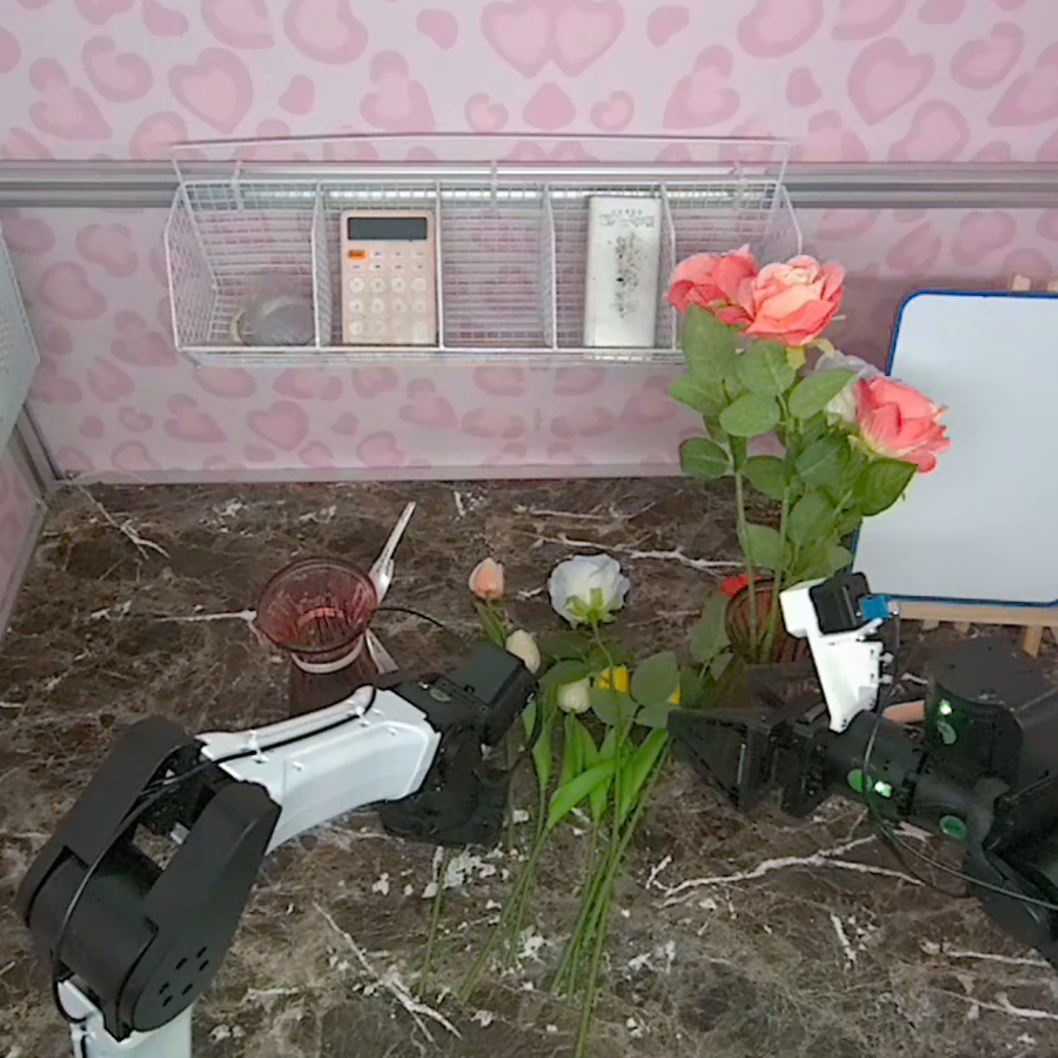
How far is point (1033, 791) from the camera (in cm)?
55.6
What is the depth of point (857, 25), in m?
0.889
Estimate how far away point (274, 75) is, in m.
0.918
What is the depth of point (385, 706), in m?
0.669
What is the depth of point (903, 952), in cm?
87.4
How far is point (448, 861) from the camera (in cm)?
92.3
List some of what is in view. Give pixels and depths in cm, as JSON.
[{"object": "blue framed whiteboard", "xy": [1035, 393], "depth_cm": 90.3}, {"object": "white remote control", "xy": [623, 252], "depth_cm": 93.8}, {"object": "round metal tin", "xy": [276, 321], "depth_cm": 95.0}, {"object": "pink calculator", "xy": [387, 258], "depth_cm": 95.5}]
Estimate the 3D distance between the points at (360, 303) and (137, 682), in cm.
44.7
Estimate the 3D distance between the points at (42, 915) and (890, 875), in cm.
71.6
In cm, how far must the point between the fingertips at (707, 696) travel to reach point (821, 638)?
11.2
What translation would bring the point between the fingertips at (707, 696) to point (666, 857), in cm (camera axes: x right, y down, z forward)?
0.6, 17.1, 19.9
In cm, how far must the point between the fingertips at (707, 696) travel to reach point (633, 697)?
28.1
